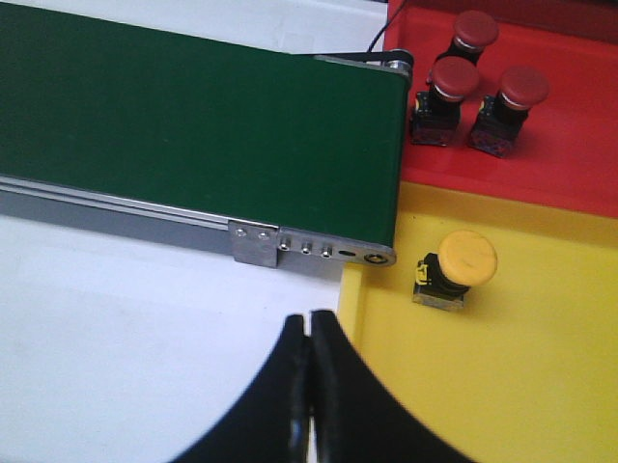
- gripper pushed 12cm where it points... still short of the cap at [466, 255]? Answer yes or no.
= yes
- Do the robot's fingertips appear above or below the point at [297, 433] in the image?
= above
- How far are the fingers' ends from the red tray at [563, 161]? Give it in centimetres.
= 40.0
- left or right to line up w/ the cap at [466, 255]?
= right
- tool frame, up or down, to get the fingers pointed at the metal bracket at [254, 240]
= down
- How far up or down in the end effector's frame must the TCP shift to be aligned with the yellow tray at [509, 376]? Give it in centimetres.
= 15.5 down
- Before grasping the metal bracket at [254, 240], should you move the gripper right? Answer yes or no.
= no
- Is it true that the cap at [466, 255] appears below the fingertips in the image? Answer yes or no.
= no
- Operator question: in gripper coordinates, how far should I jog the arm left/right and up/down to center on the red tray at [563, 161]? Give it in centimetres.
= 22.7 right, 3.1 down
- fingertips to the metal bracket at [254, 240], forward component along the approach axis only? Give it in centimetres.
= 20.4
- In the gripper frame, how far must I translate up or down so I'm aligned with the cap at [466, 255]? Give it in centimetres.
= 5.6 down
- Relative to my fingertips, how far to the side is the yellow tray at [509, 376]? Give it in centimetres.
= 14.2 right
